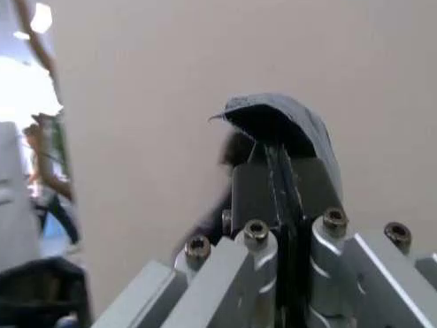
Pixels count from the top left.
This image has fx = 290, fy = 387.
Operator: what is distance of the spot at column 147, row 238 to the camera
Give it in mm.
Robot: roughly 672 mm
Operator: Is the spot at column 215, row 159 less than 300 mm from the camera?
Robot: no
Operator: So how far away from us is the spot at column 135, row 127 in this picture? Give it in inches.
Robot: roughly 25.8 in
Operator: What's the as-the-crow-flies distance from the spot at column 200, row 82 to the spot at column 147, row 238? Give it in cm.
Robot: roughly 30.4 cm
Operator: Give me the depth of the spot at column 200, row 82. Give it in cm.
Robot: roughly 53.9 cm
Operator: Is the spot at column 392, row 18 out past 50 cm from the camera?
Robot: no
